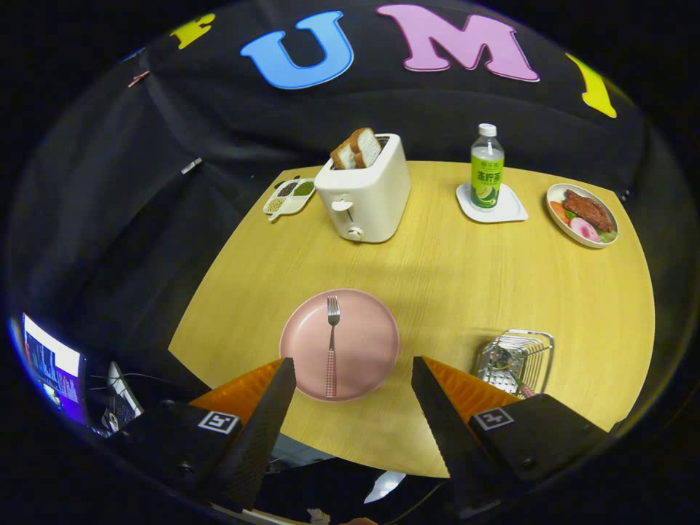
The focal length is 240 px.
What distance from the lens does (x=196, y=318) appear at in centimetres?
49.5

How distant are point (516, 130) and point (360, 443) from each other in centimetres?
89.1

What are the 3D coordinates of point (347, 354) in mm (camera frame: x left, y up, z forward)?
(5, -161, 340)

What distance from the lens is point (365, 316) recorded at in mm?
370

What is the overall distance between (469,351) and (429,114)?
2.206 feet

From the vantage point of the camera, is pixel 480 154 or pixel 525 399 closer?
pixel 525 399

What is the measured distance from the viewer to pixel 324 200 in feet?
1.344

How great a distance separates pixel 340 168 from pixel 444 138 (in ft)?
1.354

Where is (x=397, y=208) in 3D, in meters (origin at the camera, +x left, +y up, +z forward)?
(-0.093, 0.124, 0.455)

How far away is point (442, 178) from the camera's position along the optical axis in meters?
0.556

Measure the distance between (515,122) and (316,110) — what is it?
601mm

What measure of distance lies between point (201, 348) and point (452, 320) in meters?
0.521

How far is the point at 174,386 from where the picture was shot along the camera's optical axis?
0.755 m

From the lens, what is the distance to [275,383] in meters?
0.105

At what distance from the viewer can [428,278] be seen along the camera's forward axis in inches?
15.27

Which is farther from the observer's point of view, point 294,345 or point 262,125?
point 262,125

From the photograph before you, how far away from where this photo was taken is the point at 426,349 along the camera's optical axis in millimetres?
315

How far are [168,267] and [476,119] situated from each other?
1.254m

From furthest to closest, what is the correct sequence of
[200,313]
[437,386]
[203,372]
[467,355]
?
[200,313] > [203,372] > [467,355] > [437,386]

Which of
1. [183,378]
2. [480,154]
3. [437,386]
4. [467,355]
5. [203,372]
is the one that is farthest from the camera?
[183,378]

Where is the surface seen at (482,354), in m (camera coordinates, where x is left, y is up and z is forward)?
(-0.183, -0.144, 0.271)

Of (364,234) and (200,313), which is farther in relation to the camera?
(200,313)

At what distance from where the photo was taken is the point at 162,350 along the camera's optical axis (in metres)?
0.740
